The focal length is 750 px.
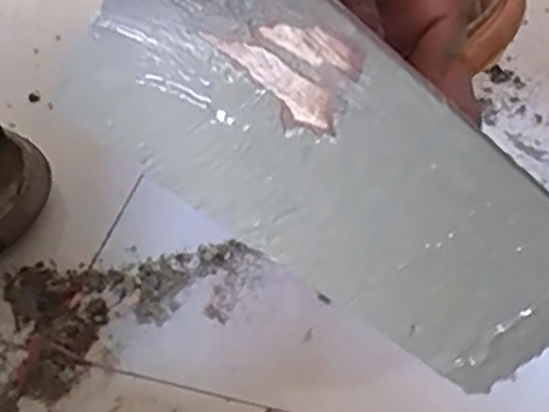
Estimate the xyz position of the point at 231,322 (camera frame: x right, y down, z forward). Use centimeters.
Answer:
(-2.8, 7.7, 50.3)

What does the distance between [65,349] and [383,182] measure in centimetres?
35.1

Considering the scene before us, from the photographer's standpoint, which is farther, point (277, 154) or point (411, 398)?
point (411, 398)

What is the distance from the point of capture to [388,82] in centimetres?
18.8

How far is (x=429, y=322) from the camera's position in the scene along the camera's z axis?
214 mm

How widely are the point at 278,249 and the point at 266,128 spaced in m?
0.038

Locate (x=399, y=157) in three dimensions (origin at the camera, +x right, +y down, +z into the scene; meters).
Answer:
(0.033, -0.013, 0.196)

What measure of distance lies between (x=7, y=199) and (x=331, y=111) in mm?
425

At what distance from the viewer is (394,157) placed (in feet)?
0.645

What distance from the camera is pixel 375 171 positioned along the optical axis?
0.656 ft

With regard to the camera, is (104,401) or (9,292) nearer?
(104,401)

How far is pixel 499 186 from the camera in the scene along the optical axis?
0.622ft

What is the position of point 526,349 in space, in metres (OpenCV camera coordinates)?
(0.071, 0.040, 0.209)

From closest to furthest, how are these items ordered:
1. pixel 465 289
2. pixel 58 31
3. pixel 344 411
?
pixel 465 289 < pixel 344 411 < pixel 58 31

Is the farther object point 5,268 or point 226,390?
point 5,268

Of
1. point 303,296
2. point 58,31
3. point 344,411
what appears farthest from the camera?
point 58,31

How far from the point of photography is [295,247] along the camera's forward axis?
0.718ft

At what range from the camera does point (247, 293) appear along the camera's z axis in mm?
517

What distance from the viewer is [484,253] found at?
19.8 centimetres

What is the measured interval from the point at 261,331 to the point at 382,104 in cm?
32.8

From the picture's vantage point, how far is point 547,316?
19.9 centimetres
